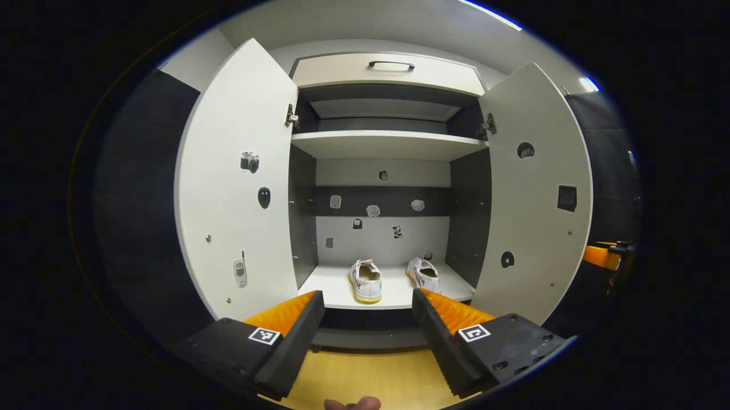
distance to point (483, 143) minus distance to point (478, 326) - 30.0 cm
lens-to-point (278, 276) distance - 30.2 cm
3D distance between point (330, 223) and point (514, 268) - 58.6 cm
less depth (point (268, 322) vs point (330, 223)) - Point (268, 322)
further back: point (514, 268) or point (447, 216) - Point (447, 216)
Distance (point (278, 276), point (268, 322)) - 25.6 cm
